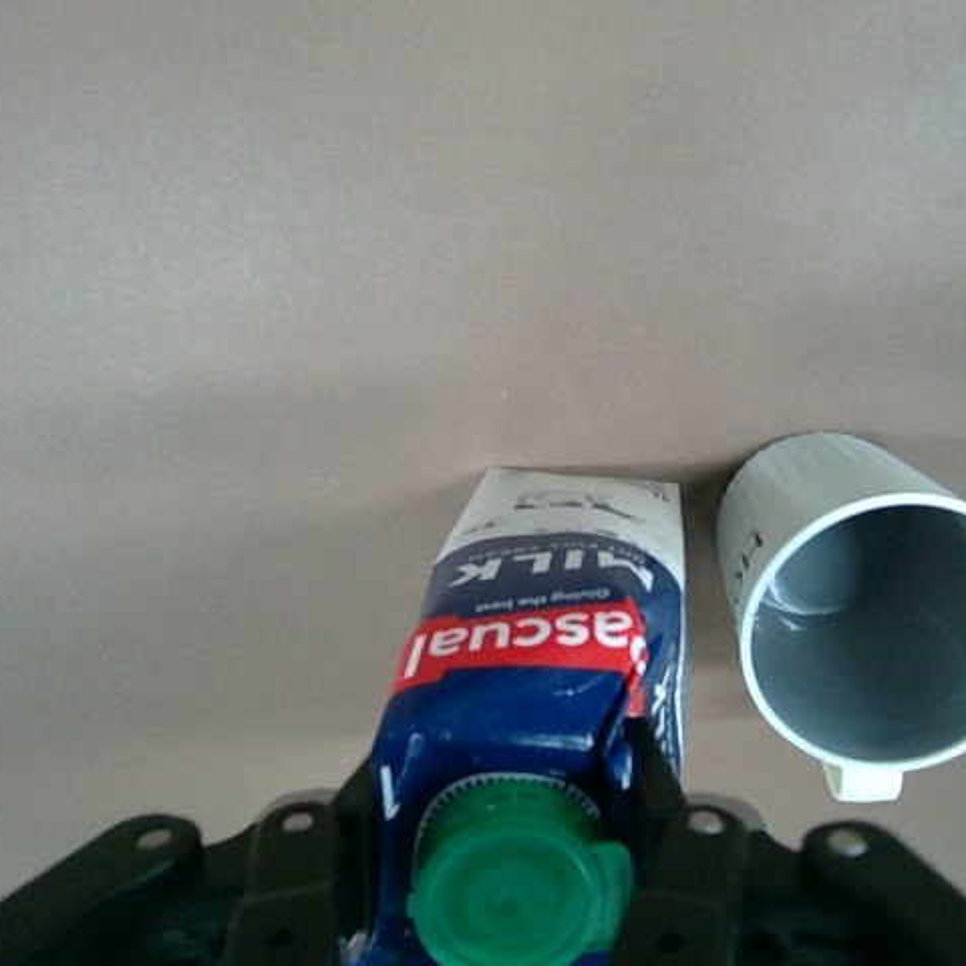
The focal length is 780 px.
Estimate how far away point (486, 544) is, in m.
0.198
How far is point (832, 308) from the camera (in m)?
0.279
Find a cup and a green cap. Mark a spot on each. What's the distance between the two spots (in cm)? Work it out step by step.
Cup: pixel (894, 608), depth ≈ 28.5 cm
Green cap: pixel (522, 886), depth ≈ 12.2 cm
Gap in the image plane ≈ 12.7 cm
Depth gap = 28.5 - 12.2 = 16.3 cm
Distance = √(gap in the image plane² + depth gap²) = √(12.7² + 16.3²) = 20.7 cm
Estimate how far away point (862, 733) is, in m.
0.232
